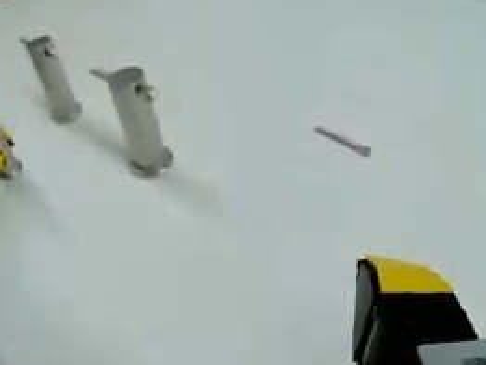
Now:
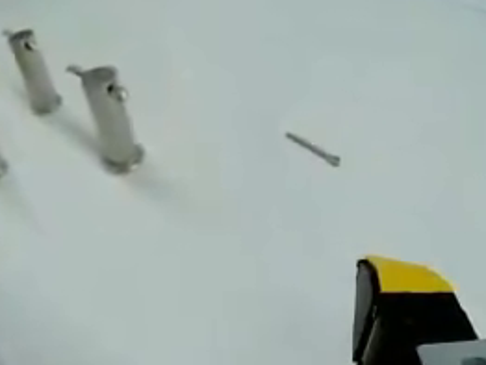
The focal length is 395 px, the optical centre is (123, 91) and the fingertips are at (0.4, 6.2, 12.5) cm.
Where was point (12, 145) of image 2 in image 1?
[32, 154]
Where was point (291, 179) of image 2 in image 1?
[317, 175]
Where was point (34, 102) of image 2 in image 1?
[54, 111]
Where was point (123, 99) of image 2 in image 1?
[152, 98]
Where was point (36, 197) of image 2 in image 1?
[57, 203]
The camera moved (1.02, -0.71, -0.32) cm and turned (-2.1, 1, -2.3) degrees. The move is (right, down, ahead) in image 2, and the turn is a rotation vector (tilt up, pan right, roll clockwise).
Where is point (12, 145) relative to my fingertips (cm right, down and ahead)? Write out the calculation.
In image 1: (32, 154)
Lens distortion: too large to triangulate
Estimated depth ~ 27.8 cm
Right of the camera ~ -8.1 cm
Down from the camera ~ 4.0 cm
From the fingertips = (right, down, depth) - fingertips = (-8.1, 4.0, 27.8) - (0.4, 6.2, 12.5) = (-8.5, -2.2, 15.3) cm
Between the fingers? no
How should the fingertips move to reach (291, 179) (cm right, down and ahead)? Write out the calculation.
In image 1: (317, 175)
Lens distortion: too large to triangulate
Estimated depth ~ 20.1 cm
Right of the camera ~ 9.3 cm
Down from the camera ~ 4.9 cm
From the fingertips = (right, down, depth) - fingertips = (9.3, 4.9, 20.1) - (0.4, 6.2, 12.5) = (8.9, -1.3, 7.6) cm
Between the fingers? no
